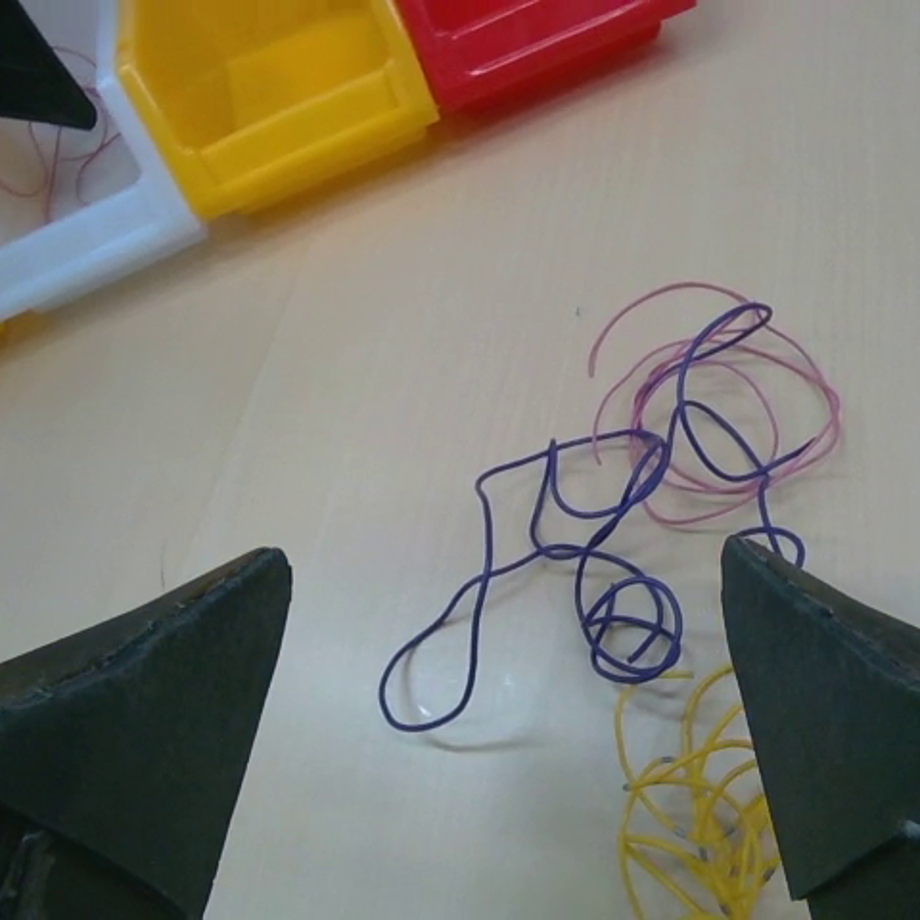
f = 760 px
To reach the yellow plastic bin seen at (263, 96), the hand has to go left.
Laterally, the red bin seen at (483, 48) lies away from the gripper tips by 1.3 centimetres to the left.
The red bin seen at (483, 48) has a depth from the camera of 32.3 centimetres.
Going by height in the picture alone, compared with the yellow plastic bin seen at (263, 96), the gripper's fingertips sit lower.
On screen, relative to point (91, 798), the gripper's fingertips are higher.
